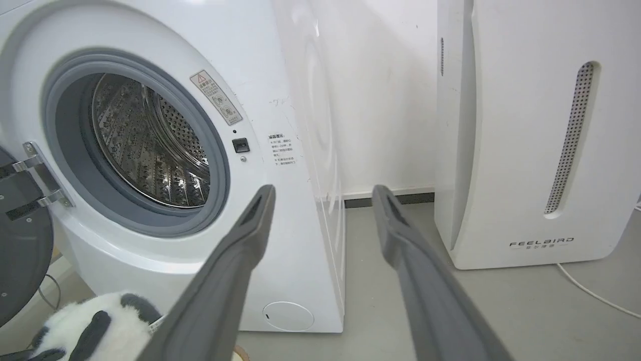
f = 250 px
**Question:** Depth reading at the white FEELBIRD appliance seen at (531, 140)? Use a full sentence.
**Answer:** Along the camera's viewing axis, the white FEELBIRD appliance seen at (531, 140) is 44.4 centimetres out.

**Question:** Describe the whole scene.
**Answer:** A white front-loading washing machine stands on the left with its door swung open and its metal drum in view, and a fluffy black-and-white item is at the lower left. A white appliance labelled FEELBIRD stands on the grey floor to the right, against a pale wall. Two dark gripper fingers reach in from the bottom of the view.

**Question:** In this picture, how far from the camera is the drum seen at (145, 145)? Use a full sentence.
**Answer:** The camera is separated from the drum seen at (145, 145) by 53.8 centimetres.

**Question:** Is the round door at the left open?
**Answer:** Yes, the round door is open.

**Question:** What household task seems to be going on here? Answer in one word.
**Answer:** Laundry

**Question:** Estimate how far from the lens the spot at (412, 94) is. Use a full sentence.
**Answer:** The distance from the camera to the spot at (412, 94) is 76.4 centimetres.

